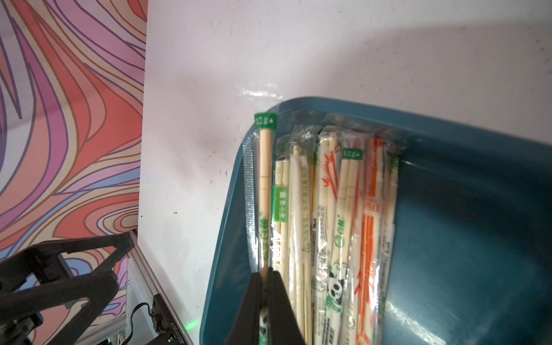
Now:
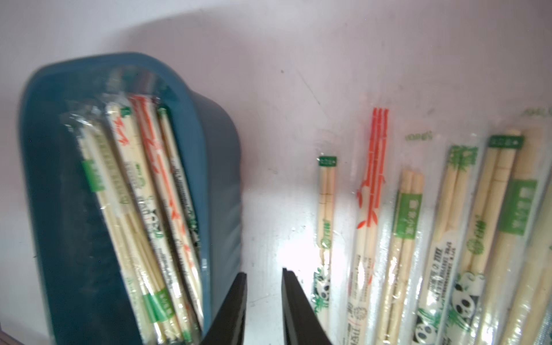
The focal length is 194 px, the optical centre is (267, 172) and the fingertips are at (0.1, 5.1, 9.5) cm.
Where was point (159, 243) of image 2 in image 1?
[331, 314]
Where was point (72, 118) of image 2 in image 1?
[284, 140]
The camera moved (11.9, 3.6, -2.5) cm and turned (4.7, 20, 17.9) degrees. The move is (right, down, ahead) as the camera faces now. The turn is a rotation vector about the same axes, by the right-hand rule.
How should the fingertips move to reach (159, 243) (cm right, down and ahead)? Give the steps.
Match in image 1: (331, 314)
Lens distortion: small
Without the rotation = (331, 314) rotated by (-4.7, -20, -17.9) degrees = (305, 310)
Disparity in x = 305 − 159 = 146 px
Pixels from centre = 305 − 267 = 38 px
Depth = (focal length × move right − pixels from centre × move ahead) / disparity = (194 × 11.9 − 38 × (-2.5)) / 146 = (2308.6 − (-95)) / 146 = 2403.6 / 146 = 16.5 cm
Right of the camera ≈ -9.3 cm
Down from the camera ≈ 5.6 cm
From the fingertips = (right, down, depth) − fingertips = (-9.3, 5.6, 16.5) − (0.1, 5.1, 9.5) = (-9.4, 0.5, 7.0) cm
If I closed now, would that point be between the fingertips? no
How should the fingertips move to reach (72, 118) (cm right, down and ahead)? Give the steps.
Match in image 1: (284, 140)
Lens distortion: small
Without the rotation = (284, 140) rotated by (-4.7, -20, -17.9) degrees = (208, 162)
Disparity in x = 208 − 72 = 136 px
Pixels from centre = 208 − 267 = -59 px
Depth = (focal length × move right − pixels from centre × move ahead) / disparity = (194 × 11.9 − (-59) × (-2.5)) / 136 = (2308.6 − 147.5) / 136 = 2161.1 / 136 = 15.9 cm
Right of the camera ≈ -16.0 cm
Down from the camera ≈ -4.2 cm
From the fingertips = (right, down, depth) − fingertips = (-16.0, -4.2, 15.9) − (0.1, 5.1, 9.5) = (-16.1, -9.3, 6.4) cm
If I closed now, would that point be between the fingertips? no
